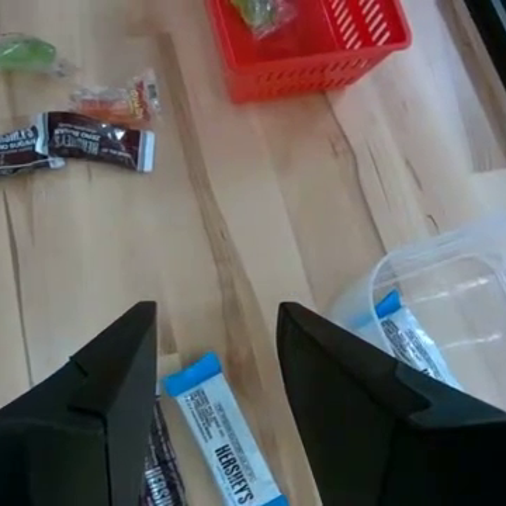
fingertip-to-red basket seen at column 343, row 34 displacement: 98mm right; 86mm up; 254mm forward
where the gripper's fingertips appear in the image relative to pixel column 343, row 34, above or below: below
